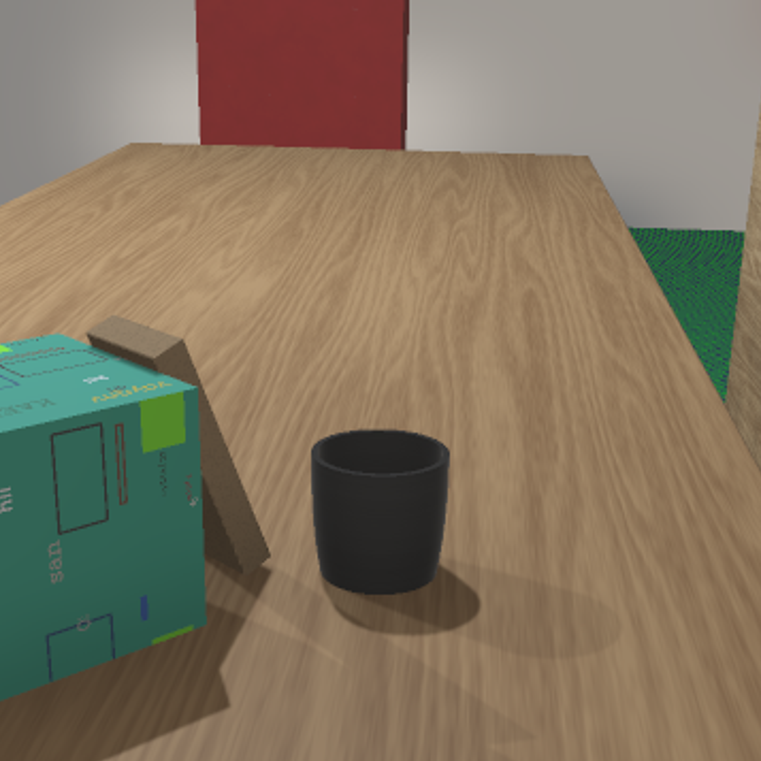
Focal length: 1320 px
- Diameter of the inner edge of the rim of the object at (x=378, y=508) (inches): 1.7
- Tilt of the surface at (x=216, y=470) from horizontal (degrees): 89
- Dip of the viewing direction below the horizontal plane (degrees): 17
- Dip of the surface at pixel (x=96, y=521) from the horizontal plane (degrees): 90
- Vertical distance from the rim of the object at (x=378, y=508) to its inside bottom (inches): 1.5
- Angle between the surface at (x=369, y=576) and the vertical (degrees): 8
